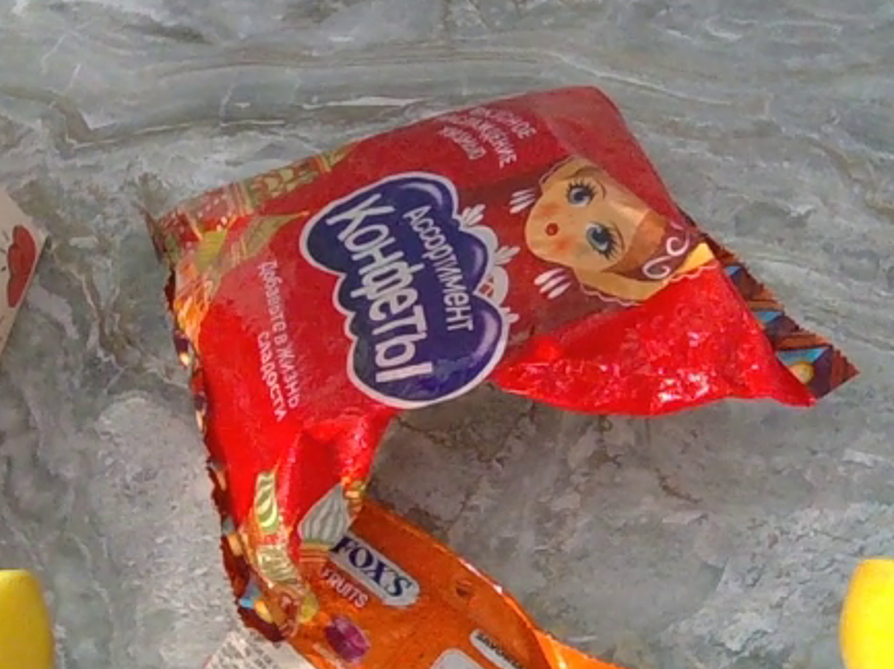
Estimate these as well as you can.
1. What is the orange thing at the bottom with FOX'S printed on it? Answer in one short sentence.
It's a Fox's fruit sweets packet.
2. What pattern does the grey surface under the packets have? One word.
Marbled
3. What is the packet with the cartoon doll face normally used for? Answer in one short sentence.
It's used for holding assorted candies.
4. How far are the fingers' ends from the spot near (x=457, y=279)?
0.175 m.
